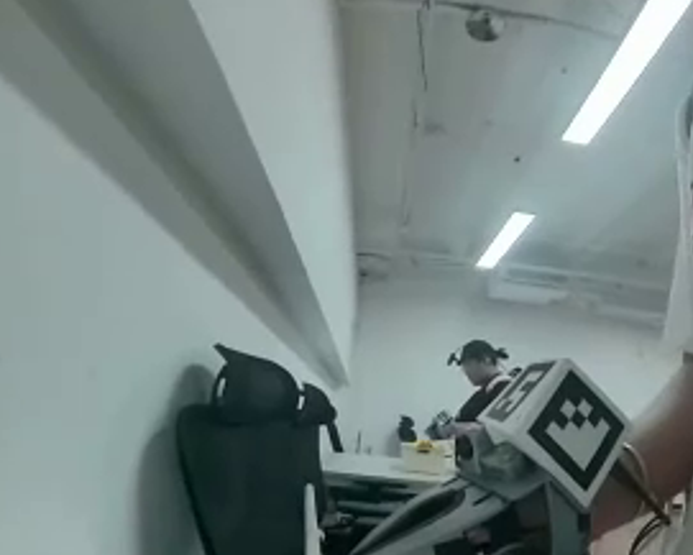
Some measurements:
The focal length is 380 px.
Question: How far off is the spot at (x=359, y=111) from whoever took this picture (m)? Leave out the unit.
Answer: 2.83

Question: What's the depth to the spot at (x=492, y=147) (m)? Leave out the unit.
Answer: 3.06

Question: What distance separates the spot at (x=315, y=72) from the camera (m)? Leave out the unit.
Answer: 1.42

